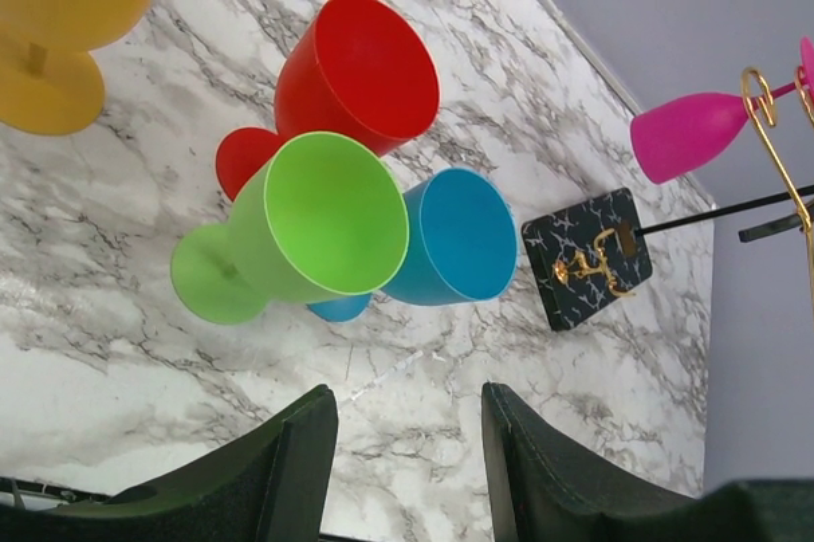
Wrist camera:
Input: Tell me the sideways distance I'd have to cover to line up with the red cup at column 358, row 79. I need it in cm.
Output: 3.8 cm to the left
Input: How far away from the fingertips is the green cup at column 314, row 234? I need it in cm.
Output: 20.5 cm
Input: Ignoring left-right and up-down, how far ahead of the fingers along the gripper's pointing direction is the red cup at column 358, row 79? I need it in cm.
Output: 25.1 cm
